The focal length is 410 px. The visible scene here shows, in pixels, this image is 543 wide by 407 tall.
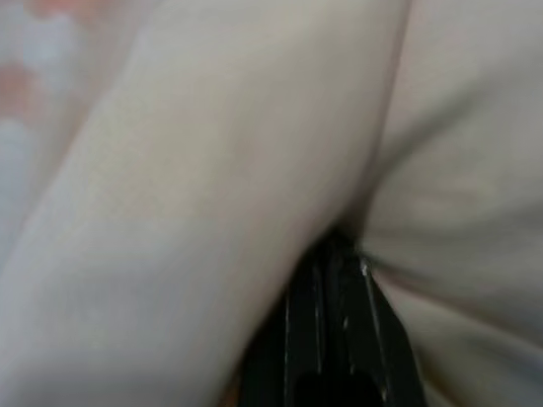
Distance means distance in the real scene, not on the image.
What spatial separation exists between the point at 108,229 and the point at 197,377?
2.6 centimetres

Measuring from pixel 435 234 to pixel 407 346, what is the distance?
0.023 metres

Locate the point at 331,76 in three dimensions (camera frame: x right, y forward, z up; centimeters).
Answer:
(1.1, 7.3, 2.3)

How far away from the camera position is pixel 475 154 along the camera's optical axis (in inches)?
2.87

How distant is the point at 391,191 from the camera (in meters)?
0.081

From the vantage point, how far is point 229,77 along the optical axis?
70 millimetres

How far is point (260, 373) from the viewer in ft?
0.206

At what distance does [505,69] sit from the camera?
0.071 metres

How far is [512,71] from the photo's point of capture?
0.230 ft

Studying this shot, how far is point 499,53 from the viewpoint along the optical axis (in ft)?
0.234

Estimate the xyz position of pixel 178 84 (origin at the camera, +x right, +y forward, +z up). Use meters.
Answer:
(-0.015, 0.070, 0.020)

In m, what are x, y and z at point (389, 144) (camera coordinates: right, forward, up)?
(0.023, 0.079, 0.011)

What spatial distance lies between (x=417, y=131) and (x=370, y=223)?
20 mm

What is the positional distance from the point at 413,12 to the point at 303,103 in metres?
0.031

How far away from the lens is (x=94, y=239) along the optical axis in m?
0.064

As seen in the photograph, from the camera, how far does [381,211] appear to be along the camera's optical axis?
0.082m

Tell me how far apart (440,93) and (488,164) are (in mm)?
16

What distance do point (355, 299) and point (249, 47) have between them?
47 millimetres
